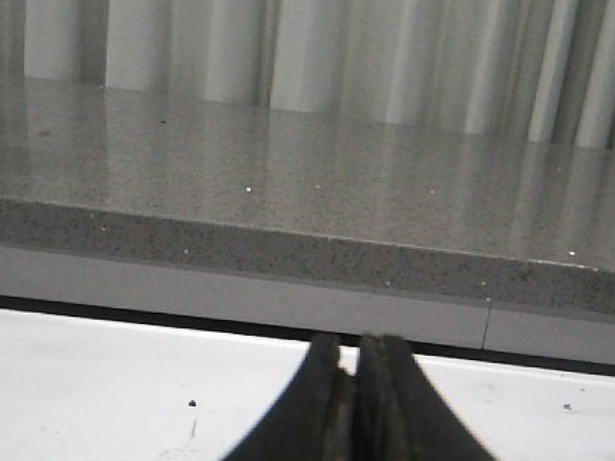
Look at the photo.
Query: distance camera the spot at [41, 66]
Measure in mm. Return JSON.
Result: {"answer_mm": 1169}
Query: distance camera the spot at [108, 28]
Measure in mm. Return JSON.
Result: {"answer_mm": 1152}
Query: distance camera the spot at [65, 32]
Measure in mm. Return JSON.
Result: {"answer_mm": 1159}
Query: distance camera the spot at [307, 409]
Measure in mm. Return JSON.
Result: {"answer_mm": 91}
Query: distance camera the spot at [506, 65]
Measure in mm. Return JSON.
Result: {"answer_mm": 1132}
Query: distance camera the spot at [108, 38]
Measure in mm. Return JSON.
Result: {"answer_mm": 1150}
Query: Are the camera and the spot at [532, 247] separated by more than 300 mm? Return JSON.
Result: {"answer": true}
